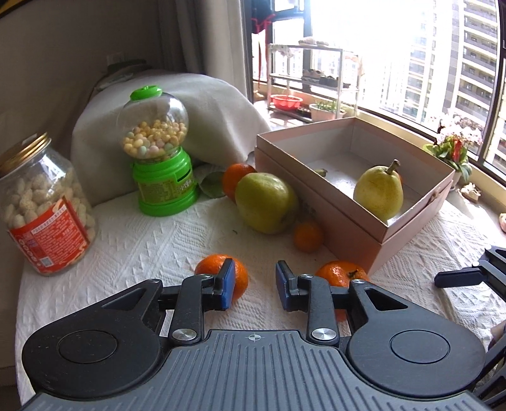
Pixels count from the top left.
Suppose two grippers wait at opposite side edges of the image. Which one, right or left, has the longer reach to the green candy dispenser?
right
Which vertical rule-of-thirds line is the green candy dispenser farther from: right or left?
right
